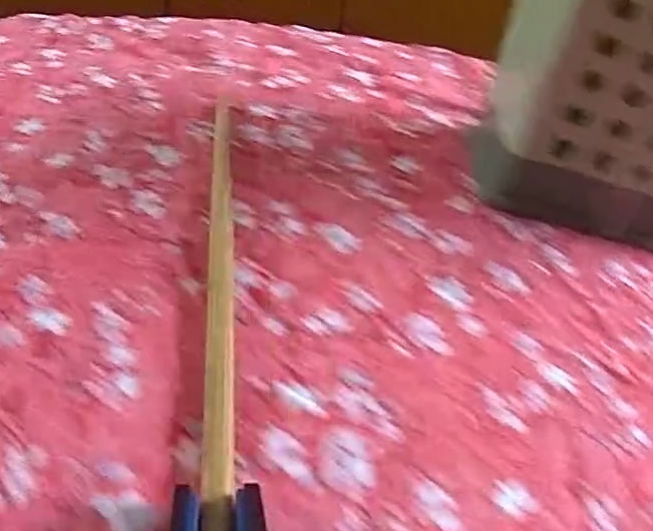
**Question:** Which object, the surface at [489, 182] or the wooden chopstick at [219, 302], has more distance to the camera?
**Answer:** The surface at [489, 182].

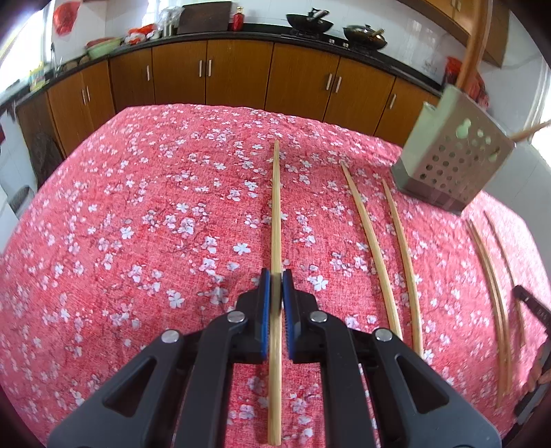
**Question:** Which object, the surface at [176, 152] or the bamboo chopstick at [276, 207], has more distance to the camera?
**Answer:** The surface at [176, 152].

